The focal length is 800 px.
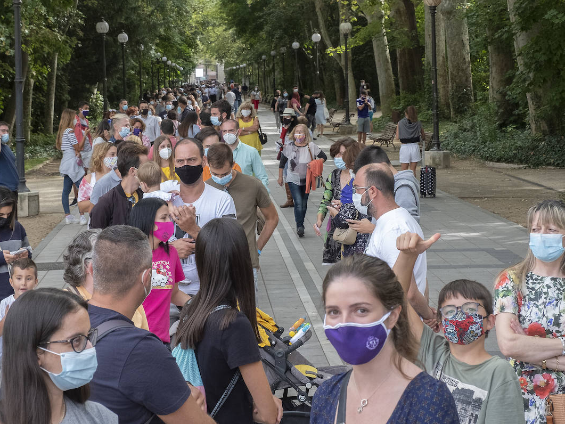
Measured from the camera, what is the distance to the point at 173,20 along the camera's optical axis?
4423cm

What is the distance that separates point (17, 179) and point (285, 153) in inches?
172

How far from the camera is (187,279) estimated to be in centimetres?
617

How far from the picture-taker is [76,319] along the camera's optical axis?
2592mm

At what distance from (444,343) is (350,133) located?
31.6 metres

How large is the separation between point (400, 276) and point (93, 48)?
40.1 meters

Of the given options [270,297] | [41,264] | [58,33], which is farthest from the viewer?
[58,33]

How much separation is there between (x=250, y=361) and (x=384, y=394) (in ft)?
3.78

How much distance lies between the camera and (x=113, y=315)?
3162 mm

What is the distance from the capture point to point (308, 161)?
1309 centimetres

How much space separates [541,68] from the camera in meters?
20.5

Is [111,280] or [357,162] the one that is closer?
[111,280]

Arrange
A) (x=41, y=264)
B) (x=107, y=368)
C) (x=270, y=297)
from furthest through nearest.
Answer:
(x=41, y=264) > (x=270, y=297) > (x=107, y=368)

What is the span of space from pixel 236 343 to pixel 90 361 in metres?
1.08

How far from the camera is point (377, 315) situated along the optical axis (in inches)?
102

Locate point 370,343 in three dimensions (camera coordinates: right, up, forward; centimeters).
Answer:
(28, -42, 254)

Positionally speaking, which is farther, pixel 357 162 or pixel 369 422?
pixel 357 162

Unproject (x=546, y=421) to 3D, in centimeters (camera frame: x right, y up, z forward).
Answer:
(128, -102, 392)

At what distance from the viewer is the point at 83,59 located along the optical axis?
1664 inches

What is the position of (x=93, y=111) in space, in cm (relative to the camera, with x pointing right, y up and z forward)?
(-1108, 593, 4674)

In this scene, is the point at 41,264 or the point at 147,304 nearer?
the point at 147,304

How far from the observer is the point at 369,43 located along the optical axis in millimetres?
57062

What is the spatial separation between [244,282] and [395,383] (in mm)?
1371
